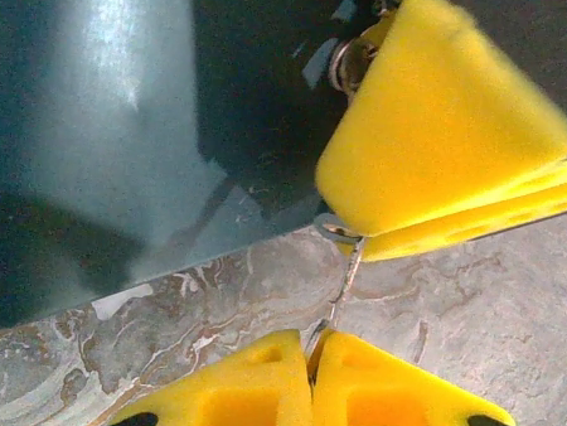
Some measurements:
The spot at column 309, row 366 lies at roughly 80mm from the camera.
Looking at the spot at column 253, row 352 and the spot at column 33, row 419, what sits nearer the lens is the spot at column 253, row 352.
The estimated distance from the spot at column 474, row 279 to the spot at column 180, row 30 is 272mm.
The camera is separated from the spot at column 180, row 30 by 66mm.
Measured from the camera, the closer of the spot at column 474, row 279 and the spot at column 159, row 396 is the spot at column 159, row 396.
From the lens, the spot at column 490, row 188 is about 60mm away.
